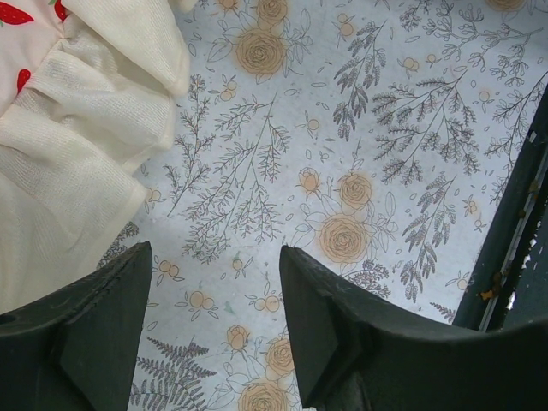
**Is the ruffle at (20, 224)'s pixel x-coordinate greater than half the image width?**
No.

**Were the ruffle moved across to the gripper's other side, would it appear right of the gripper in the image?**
Yes.

